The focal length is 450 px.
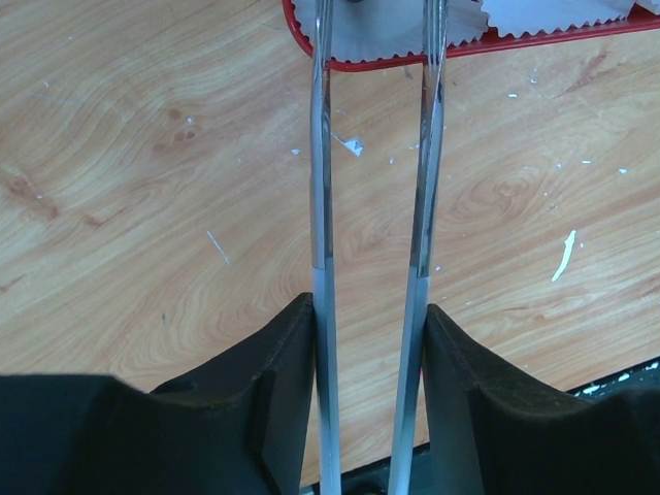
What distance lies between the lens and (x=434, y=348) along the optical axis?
0.349 feet

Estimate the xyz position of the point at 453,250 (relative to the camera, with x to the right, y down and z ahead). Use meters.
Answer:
(0.070, 0.001, 0.246)

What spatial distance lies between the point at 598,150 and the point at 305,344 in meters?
0.188

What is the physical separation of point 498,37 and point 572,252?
0.457 ft

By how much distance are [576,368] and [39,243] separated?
1.108ft

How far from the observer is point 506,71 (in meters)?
0.198

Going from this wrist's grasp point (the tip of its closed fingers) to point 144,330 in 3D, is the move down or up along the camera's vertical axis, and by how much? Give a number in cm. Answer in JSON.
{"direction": "down", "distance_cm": 3.1}

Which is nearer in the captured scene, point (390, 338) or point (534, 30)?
point (534, 30)

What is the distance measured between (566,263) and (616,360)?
9.4 centimetres

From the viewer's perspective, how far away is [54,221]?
0.816 ft

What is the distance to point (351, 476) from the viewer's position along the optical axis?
1.160ft

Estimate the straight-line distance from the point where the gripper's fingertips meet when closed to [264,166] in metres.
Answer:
0.110

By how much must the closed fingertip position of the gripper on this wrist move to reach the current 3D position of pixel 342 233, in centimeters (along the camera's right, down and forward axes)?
(-0.6, -2.8, 9.6)

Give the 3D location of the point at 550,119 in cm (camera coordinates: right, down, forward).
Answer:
(10.7, -6.3, 20.7)

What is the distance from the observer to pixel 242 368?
8.7 cm

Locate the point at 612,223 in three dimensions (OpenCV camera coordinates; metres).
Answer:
(0.156, -0.013, 0.232)

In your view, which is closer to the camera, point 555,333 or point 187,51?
point 187,51

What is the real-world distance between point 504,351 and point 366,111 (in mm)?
178

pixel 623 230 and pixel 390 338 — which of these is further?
pixel 390 338

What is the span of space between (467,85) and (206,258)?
0.540 ft

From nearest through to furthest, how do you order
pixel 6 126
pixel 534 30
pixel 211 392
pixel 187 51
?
pixel 211 392 < pixel 534 30 < pixel 187 51 < pixel 6 126

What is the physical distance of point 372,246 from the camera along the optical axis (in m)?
0.247

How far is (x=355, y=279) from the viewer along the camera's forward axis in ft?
0.850

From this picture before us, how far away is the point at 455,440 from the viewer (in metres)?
0.077

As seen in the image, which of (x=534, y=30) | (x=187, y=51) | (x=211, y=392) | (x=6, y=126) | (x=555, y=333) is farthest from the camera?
(x=555, y=333)

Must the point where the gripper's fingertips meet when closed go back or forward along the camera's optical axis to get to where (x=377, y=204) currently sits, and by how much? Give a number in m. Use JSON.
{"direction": "forward", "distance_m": 0.086}

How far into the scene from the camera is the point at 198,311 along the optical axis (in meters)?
0.276
